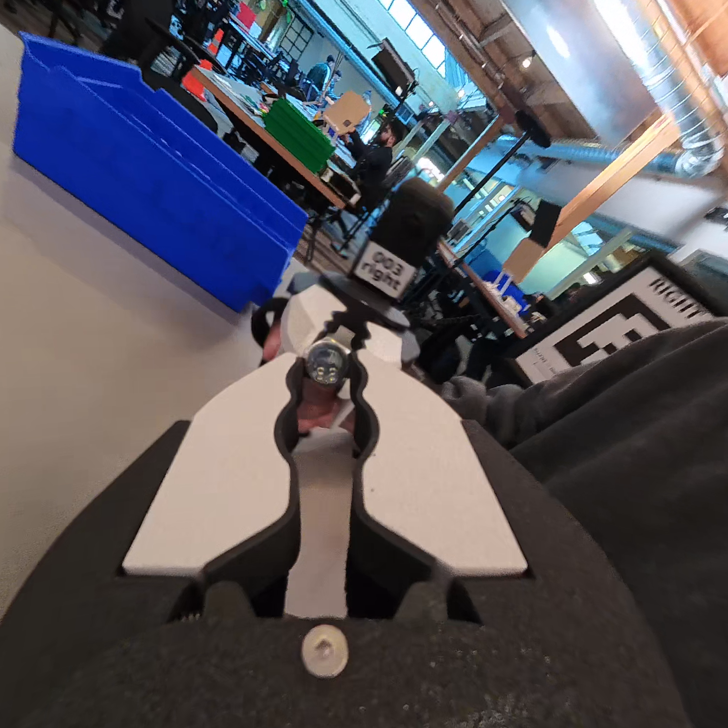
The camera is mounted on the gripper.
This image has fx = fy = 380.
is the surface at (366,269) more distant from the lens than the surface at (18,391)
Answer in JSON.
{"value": true}
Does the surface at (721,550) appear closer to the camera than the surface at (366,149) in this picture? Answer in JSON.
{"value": true}
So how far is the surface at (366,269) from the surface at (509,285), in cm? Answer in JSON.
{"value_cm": 258.7}
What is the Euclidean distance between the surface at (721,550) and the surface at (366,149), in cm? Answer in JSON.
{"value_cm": 387.0}
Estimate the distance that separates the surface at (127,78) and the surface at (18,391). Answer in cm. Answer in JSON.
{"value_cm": 46.5}
